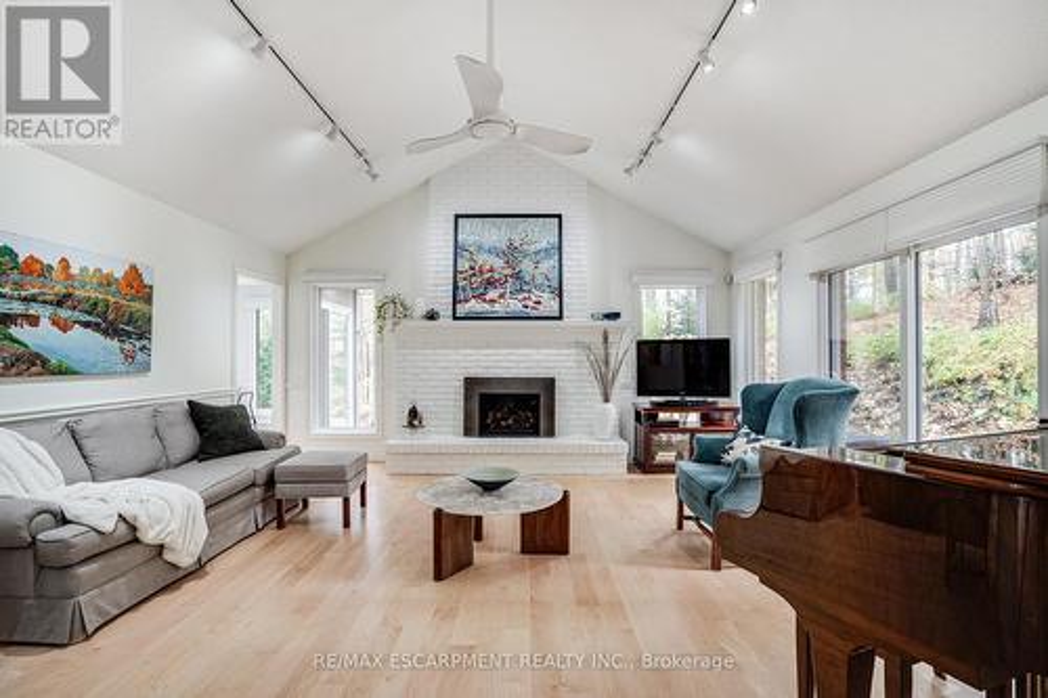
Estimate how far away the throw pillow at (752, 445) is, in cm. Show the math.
Endpoints: (722, 462), (782, 441)
True size ≈ 39.0 cm
Apparent size = sqrt((782 - 722)^2 + (462 - 441)^2) = 64 px
Focal length ≈ 520 px
Distance from the camera = focal length * true size / apparent size = 520 * 39.0 / 64 = 316.9 cm
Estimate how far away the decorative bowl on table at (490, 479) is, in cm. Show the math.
Endpoints: (464, 478), (518, 474)
True size ≈ 32.3 cm
Apparent size = sqrt((518 - 464)^2 + (478 - 474)^2) = 54 px
Distance from the camera = focal length * true size / apparent size = 520 * 32.3 / 54 = 311.0 cm
